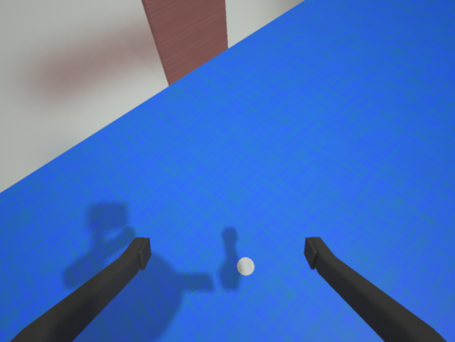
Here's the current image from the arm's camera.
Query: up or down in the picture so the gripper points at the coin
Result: down
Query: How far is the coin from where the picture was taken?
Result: about 26.7 centimetres
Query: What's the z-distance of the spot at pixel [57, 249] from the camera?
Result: about 29.1 centimetres
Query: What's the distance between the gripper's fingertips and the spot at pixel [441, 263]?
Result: about 24.7 centimetres
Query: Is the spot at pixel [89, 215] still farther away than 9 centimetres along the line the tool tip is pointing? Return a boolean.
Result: true
